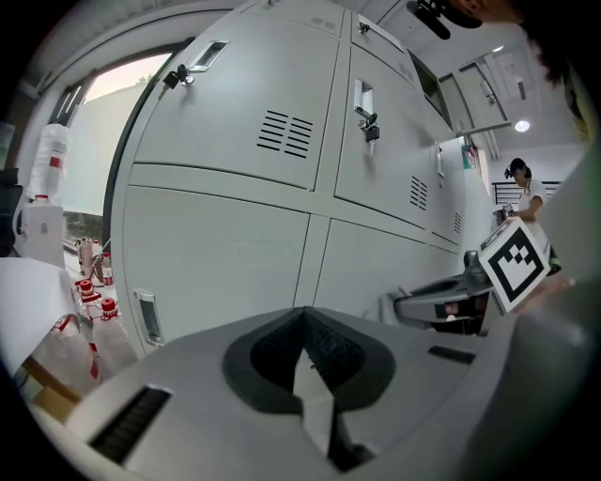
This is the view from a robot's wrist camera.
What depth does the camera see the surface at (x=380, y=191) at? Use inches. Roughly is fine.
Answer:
The surface at (x=380, y=191) appears at a camera distance of 8 in.
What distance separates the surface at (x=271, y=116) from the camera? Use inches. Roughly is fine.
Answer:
The range from the camera to the surface at (x=271, y=116) is 6 in.
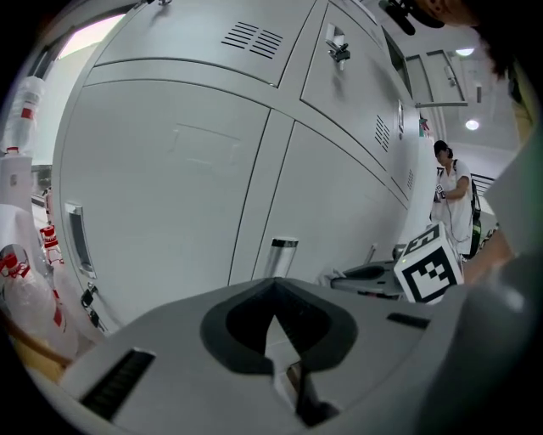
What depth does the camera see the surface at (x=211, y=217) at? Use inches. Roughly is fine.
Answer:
The surface at (x=211, y=217) appears at a camera distance of 5 in.
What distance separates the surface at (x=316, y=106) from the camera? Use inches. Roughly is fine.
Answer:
The range from the camera to the surface at (x=316, y=106) is 5 in.
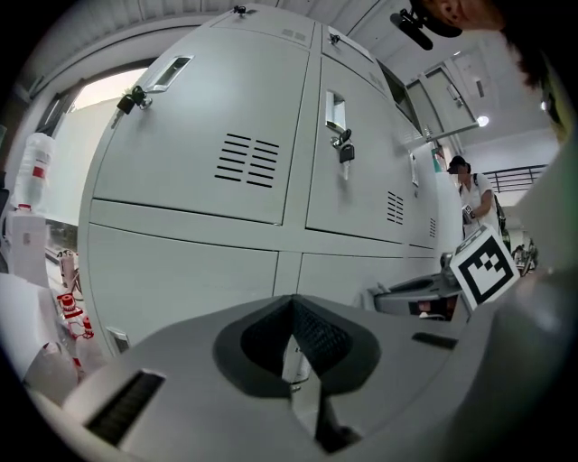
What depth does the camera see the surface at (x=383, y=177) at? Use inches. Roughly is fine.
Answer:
The surface at (x=383, y=177) appears at a camera distance of 9 in.
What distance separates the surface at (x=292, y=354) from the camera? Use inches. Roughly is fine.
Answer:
The range from the camera to the surface at (x=292, y=354) is 6 in.
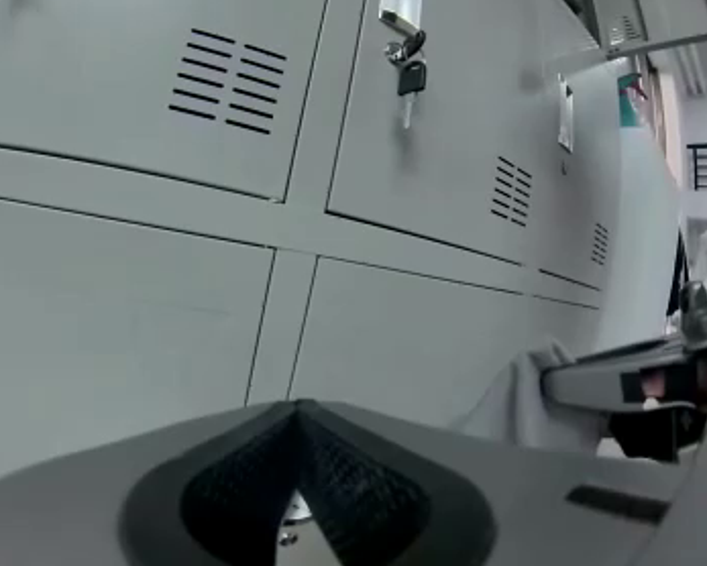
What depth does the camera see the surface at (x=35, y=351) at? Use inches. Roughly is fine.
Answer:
The surface at (x=35, y=351) appears at a camera distance of 5 in.
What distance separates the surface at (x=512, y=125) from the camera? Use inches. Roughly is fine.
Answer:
The range from the camera to the surface at (x=512, y=125) is 12 in.
